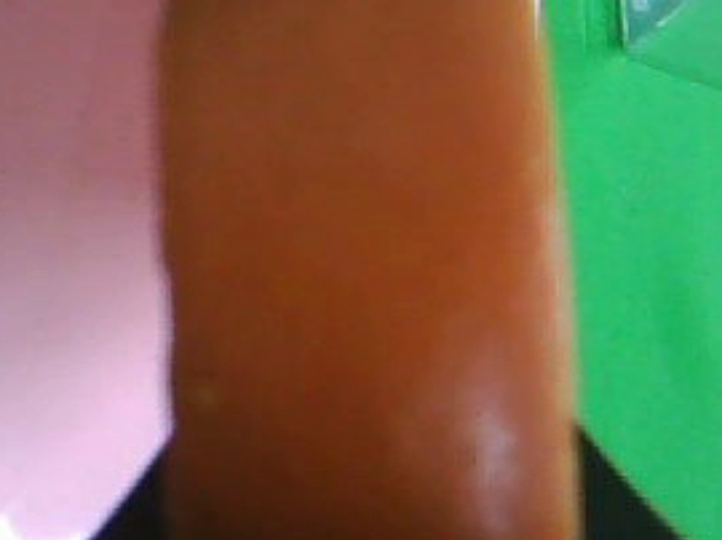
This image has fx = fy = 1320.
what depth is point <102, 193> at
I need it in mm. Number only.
177
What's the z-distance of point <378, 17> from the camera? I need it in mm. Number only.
60
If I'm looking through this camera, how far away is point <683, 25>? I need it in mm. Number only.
287
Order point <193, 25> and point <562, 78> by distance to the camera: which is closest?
point <193, 25>
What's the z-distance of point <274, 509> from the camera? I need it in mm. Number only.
62
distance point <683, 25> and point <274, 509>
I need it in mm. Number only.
245
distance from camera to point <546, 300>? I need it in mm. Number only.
61
